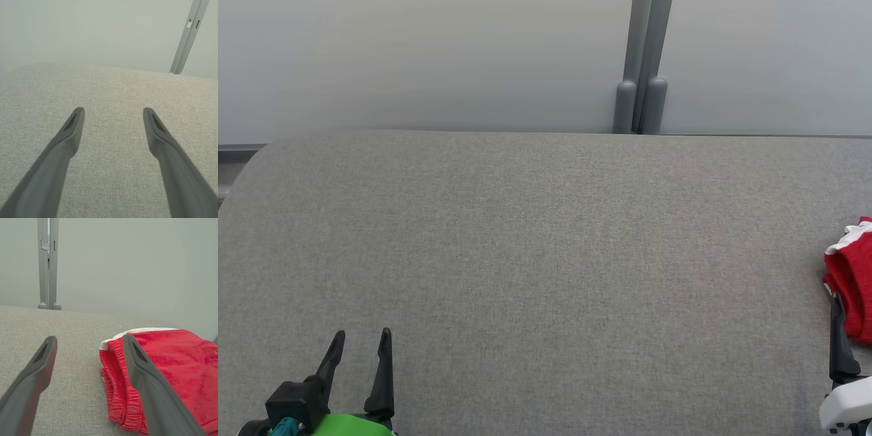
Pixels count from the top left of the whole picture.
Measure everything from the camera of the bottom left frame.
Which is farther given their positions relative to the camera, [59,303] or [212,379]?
[59,303]

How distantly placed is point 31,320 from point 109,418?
25.4 cm

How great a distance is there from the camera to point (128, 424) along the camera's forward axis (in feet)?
0.583

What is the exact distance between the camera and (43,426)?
0.172 meters

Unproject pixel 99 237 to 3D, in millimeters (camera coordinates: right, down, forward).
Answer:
(-37, -329, 613)

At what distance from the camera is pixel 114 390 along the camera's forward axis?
19.3cm

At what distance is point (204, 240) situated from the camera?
2.284 feet

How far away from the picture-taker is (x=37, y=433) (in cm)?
16.6

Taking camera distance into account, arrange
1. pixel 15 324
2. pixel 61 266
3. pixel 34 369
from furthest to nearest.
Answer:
pixel 61 266 > pixel 15 324 > pixel 34 369

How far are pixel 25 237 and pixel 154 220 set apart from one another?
46.8 centimetres

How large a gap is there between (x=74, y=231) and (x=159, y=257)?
13.65 inches

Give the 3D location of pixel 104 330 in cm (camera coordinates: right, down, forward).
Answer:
(-1.1, 0.9, 36.8)

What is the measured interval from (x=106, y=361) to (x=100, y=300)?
542 millimetres

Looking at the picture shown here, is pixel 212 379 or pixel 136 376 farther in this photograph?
pixel 212 379

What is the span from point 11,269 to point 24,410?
0.694 metres

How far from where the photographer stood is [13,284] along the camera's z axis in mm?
630

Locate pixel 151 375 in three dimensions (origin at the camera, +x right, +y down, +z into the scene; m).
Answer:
(0.020, 0.023, 0.082)

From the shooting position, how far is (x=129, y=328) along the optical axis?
0.404 meters

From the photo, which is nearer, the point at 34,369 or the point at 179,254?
the point at 34,369

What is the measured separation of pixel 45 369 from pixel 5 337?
0.244 metres

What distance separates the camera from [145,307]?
2.661ft

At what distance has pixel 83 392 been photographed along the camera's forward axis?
0.220 meters

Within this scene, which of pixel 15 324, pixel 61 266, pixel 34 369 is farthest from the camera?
pixel 61 266
